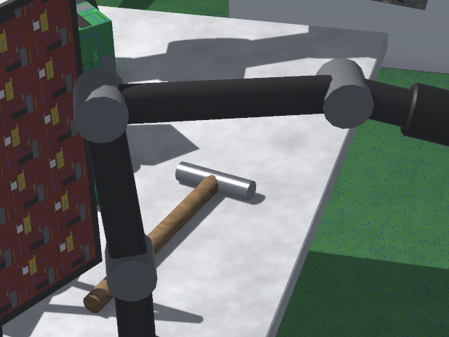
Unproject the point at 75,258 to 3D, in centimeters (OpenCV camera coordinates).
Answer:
(-16.6, 10.0, 167.8)

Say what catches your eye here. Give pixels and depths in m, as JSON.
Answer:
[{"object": "hammer", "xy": [182, 214], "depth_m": 1.940}]

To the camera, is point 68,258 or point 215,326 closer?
point 68,258

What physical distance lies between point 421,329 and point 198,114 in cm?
129.8

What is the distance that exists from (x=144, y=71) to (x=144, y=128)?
16.6cm

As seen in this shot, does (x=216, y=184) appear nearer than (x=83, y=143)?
No

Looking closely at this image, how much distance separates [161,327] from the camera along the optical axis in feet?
5.851

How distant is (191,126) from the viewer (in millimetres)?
2166

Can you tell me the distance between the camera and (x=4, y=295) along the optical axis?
1.610m

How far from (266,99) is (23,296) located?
1.130 feet

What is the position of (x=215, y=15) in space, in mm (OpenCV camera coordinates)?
(-22, -386, 3806)

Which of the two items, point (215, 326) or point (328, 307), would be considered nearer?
point (215, 326)

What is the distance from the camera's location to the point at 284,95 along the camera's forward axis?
1.562 meters

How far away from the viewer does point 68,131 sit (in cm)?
159.7

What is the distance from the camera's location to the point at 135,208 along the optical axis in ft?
5.177

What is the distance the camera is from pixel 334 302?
2.807 metres

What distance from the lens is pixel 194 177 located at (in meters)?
2.020

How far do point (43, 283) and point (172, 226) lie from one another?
305mm
